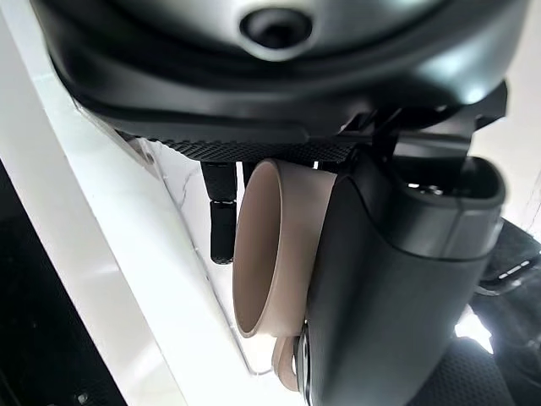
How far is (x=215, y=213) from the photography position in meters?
0.16

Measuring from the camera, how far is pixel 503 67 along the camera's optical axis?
0.147 ft

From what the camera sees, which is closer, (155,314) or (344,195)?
(344,195)

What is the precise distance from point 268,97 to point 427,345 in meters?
0.07

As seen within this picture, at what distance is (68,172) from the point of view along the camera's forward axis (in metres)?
0.20

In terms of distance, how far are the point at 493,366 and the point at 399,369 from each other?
0.05m

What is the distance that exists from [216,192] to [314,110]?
0.11 metres

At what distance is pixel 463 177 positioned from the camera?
5.6 cm

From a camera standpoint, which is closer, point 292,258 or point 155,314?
point 292,258

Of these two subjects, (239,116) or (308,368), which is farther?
(308,368)

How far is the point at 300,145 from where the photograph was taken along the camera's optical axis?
0.10 meters

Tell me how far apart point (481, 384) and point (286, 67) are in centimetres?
11.5

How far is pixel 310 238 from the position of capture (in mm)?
87

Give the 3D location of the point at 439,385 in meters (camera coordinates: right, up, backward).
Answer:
(0.052, -0.057, -0.084)

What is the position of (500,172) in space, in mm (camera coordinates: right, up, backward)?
(46, 9, -55)

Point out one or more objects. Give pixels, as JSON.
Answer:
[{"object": "mug", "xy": [275, 246]}]

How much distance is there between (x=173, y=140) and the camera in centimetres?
6.8

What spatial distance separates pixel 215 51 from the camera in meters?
0.04
